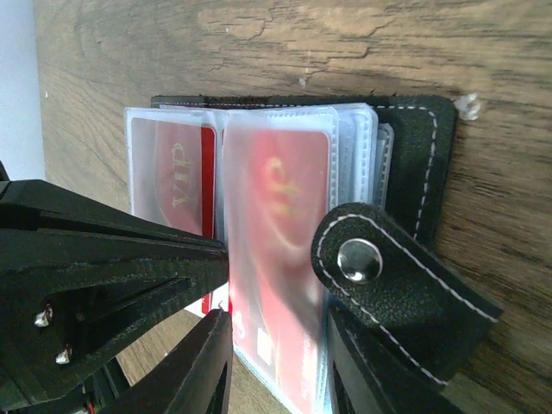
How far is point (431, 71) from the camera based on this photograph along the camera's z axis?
7.6 cm

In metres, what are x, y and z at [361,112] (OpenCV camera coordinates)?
(0.021, -0.022, 0.079)

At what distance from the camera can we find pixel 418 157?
78 millimetres

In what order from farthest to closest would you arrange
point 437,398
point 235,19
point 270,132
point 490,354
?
point 235,19 → point 270,132 → point 490,354 → point 437,398

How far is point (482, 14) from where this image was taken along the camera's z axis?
0.221 ft

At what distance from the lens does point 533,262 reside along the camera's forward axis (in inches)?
2.59

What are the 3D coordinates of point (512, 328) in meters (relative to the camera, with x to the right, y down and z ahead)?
(0.050, 0.025, 0.070)

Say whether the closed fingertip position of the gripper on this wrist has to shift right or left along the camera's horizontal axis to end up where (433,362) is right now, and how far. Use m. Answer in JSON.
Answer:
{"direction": "right", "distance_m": 0.029}

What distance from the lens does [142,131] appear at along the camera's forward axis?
6.42 inches

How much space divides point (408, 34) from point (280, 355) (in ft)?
0.33

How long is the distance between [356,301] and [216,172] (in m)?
0.08

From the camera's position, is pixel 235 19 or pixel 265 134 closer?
pixel 265 134

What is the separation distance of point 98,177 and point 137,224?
0.19 m

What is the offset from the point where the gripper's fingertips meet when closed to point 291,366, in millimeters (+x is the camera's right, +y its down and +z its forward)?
(4, 16, 12)

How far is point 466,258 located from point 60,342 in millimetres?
127

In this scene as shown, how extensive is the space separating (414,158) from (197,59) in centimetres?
11.2

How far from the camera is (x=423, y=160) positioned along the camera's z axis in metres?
0.08

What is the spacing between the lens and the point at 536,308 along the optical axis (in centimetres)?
6.6

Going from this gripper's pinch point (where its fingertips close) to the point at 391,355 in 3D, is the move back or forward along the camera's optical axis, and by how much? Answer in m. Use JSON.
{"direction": "back", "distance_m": 0.030}

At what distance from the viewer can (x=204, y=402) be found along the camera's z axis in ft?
0.23

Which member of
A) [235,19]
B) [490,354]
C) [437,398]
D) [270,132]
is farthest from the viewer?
[235,19]

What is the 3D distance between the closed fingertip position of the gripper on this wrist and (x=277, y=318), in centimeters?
1.4

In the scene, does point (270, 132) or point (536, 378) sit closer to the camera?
point (536, 378)

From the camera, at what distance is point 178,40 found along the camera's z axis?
0.16 metres

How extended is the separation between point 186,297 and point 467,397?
0.315 feet

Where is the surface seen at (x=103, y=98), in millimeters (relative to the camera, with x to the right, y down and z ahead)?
(-131, -83, 255)

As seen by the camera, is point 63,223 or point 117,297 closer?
point 63,223
